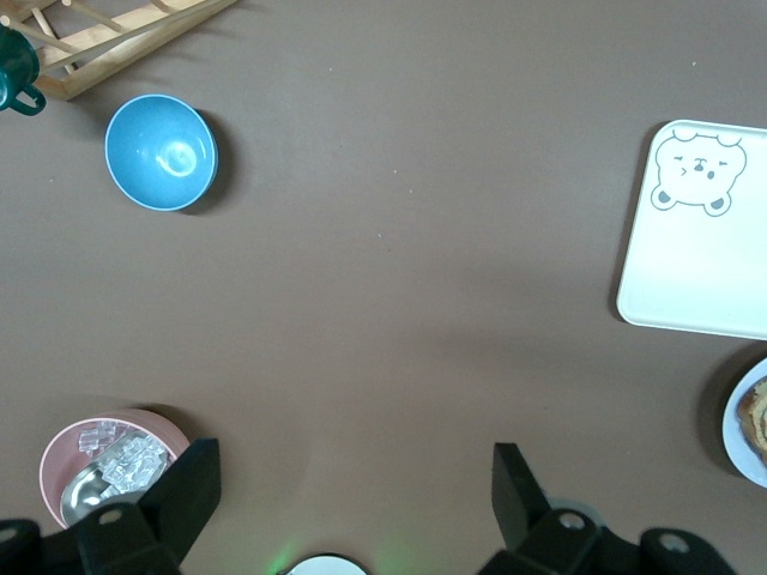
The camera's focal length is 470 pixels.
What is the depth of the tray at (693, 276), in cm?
61.0
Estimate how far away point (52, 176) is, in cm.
61.4
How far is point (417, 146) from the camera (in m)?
0.595
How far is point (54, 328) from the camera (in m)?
0.656
